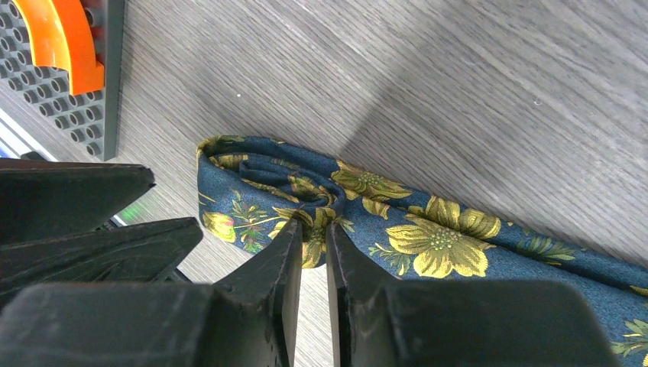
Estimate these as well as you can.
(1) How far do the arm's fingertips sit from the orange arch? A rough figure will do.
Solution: about 17 cm
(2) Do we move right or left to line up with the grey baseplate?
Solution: left
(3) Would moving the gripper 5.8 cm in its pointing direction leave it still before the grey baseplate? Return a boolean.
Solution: true
